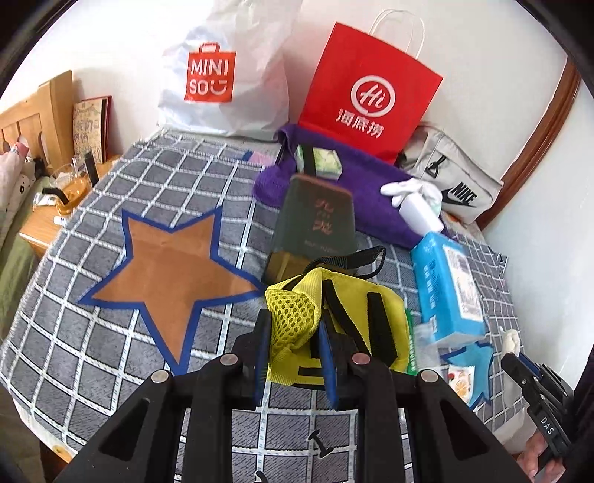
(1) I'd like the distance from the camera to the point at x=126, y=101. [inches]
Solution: Approximately 15.5 inches.
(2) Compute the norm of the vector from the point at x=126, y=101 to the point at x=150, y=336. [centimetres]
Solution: Around 65.4 centimetres, point to point.
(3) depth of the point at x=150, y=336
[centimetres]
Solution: 16.2 centimetres, roughly.
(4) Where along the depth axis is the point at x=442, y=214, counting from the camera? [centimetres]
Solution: That's 47.7 centimetres.
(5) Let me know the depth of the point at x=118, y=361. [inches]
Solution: 5.4 inches, roughly.
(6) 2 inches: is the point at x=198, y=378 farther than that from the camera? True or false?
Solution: True.
